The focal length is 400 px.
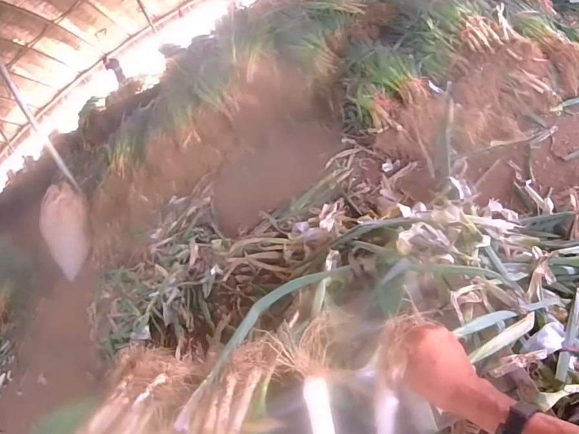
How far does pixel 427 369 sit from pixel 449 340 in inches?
1.69

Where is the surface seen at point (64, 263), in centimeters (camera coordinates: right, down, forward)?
(-145.5, 22.2, 223.6)

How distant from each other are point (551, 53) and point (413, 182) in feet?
3.192

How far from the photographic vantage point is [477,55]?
147.8 centimetres

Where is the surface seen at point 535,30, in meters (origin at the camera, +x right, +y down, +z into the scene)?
(1.121, -0.985, 1.528)

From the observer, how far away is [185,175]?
2349mm

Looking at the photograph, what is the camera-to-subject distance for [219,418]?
0.678 meters

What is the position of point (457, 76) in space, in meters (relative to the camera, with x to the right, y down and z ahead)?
(0.697, -0.646, 1.566)

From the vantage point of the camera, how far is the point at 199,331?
1.402 m

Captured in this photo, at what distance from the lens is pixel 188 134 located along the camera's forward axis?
94.63 inches

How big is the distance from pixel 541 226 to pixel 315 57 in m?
1.654

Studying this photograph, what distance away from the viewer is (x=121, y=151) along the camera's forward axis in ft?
8.389

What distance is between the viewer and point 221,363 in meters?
0.747

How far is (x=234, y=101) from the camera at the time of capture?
7.619 ft

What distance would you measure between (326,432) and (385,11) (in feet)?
7.128

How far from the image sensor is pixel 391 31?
1.852m
